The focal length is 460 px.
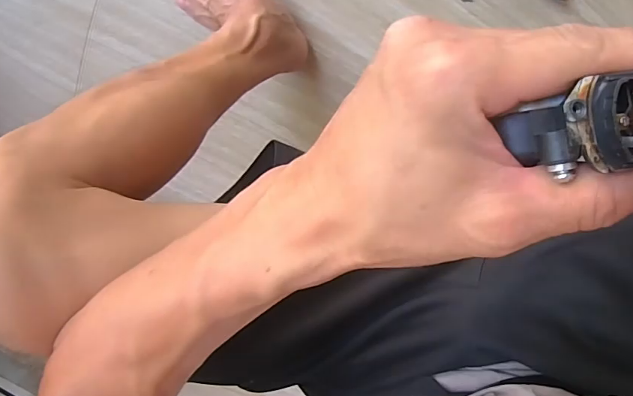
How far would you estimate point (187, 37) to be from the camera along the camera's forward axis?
0.582 metres

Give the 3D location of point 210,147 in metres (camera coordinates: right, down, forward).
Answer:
(-0.101, -0.048, 0.424)

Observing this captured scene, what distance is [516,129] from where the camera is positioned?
0.447 feet

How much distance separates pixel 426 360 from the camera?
350mm

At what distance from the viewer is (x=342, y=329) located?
1.183 ft

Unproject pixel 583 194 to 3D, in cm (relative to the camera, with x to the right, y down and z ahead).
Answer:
(8.2, -0.2, 12.5)

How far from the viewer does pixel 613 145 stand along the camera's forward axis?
0.373 feet

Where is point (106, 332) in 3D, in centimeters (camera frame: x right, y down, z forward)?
(-10.5, 6.0, 20.0)

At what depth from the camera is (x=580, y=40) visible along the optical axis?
0.370 ft

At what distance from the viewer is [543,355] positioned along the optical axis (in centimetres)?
32.4

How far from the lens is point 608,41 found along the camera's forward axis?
0.113 m

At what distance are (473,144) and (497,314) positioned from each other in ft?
0.857

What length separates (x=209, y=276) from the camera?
0.597 ft
